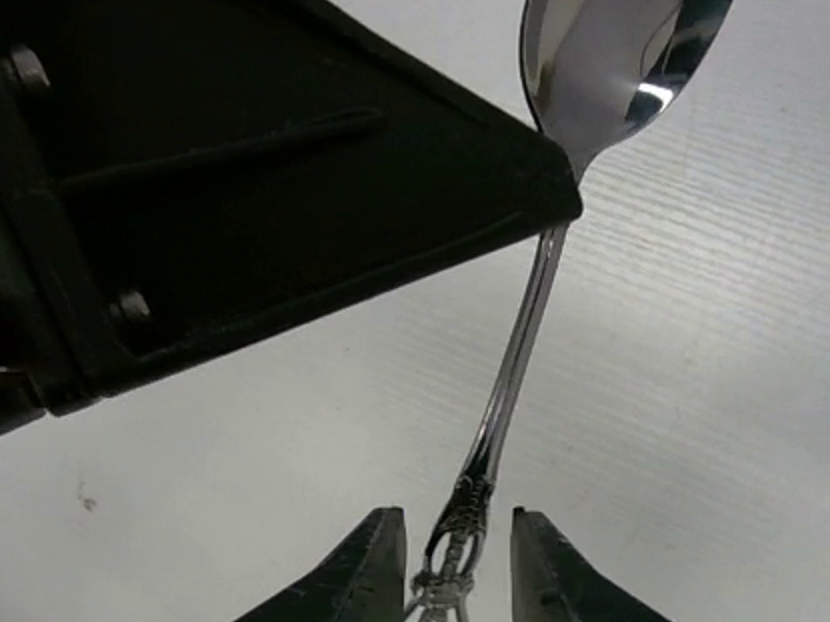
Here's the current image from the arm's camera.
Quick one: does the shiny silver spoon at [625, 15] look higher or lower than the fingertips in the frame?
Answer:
Higher
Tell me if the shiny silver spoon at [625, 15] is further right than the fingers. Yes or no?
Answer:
Yes
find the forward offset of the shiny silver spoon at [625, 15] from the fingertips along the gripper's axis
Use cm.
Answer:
Approx. 4 cm
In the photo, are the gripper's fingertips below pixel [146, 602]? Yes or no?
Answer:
No
